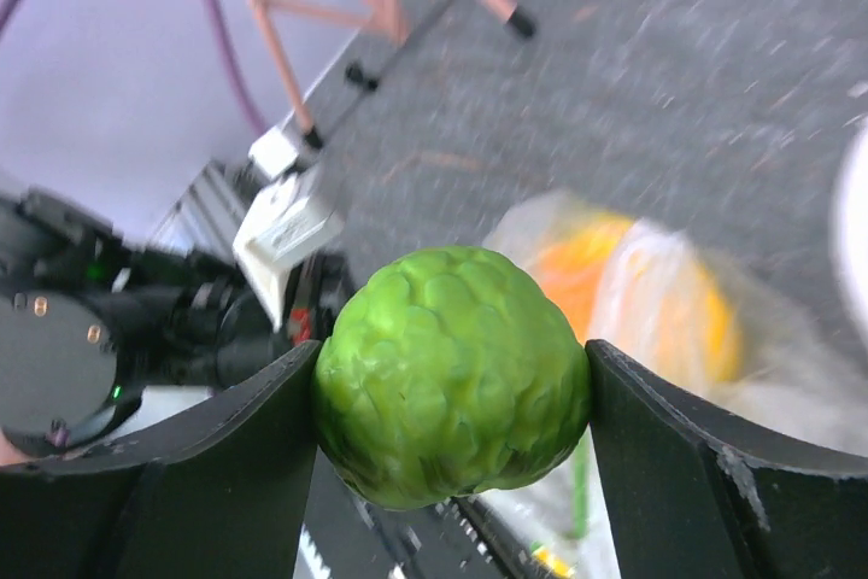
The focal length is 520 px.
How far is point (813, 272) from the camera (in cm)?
30.7
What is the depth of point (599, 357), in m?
0.130
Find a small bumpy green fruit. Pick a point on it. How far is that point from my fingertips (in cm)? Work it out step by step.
Where the fingertips would meet: at (457, 351), depth ≈ 14.9 cm
Small bumpy green fruit: at (451, 397), depth ≈ 11.5 cm
Ahead = object depth - fingertip depth = 11.5 - 14.9 = -3.4 cm
Right of the fingertips ≈ -0.1 cm
Down from the fingertips ≈ 0.6 cm
Distance = sqrt(ahead^2 + right^2 + down^2) = sqrt((-3.4)^2 + (-0.1)^2 + 0.6^2) = 3.5 cm
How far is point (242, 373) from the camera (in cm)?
27.7
